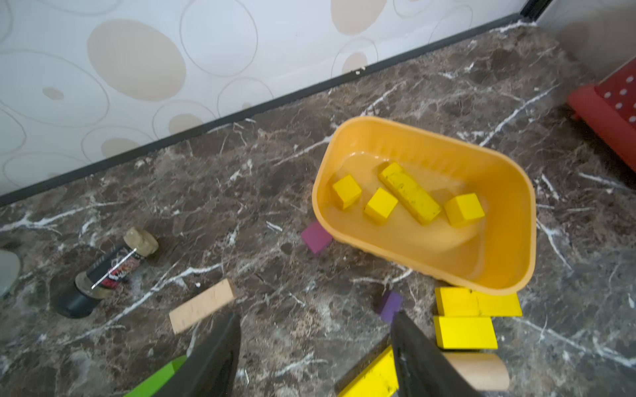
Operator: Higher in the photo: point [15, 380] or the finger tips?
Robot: In the photo, the finger tips appear higher than point [15, 380].
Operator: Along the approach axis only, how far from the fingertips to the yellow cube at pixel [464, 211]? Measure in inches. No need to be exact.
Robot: Around 7 in to go.
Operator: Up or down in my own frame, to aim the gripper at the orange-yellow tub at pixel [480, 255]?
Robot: For pointing at the orange-yellow tub at pixel [480, 255], the required vertical shift in gripper coordinates is down.
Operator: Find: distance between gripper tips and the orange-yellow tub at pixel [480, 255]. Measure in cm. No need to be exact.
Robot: Around 29 cm, I'd say.
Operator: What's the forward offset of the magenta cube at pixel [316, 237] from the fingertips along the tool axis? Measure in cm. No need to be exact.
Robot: The magenta cube at pixel [316, 237]: 17 cm.
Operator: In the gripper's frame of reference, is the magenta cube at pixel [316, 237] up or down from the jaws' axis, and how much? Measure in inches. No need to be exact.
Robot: The TCP, moving up or down in the gripper frame to center on the magenta cube at pixel [316, 237], needs to go 3 in down.
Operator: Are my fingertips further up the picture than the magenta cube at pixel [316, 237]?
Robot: No.
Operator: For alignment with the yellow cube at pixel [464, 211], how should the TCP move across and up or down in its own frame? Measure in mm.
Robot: To line the gripper up with the yellow cube at pixel [464, 211] in its own frame, it should move 189 mm to the right and 55 mm down.
